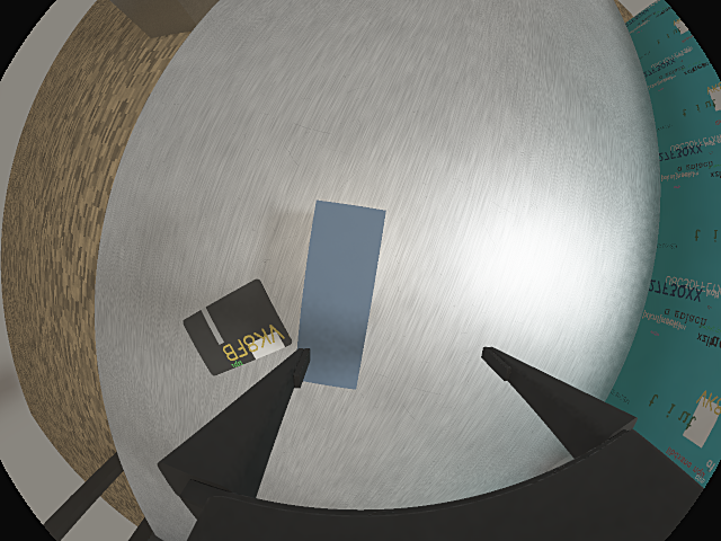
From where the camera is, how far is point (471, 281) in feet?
0.567

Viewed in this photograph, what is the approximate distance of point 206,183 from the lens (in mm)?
163

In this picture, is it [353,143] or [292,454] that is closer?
[353,143]

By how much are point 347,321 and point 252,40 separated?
0.839ft

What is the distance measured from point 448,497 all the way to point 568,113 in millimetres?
438

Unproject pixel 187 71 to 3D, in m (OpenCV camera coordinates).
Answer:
(-0.168, -0.193, 0.150)

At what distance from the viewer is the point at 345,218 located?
116mm

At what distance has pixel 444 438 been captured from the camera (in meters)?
0.187

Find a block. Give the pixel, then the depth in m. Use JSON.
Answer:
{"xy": [339, 290], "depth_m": 0.119}

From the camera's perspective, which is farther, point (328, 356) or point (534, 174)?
point (534, 174)

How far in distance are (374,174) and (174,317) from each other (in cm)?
20.0

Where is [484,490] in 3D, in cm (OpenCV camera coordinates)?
(15.2, 27.0, 20.0)

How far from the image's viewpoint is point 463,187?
16.6 centimetres

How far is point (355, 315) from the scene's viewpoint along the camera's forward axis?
12.0 centimetres

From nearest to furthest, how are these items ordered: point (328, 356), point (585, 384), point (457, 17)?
1. point (328, 356)
2. point (457, 17)
3. point (585, 384)

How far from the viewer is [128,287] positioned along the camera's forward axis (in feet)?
0.559

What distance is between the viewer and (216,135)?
0.159m

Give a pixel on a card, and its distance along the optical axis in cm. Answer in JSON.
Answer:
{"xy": [237, 329], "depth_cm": 17.4}

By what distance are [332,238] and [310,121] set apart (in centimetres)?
10.6
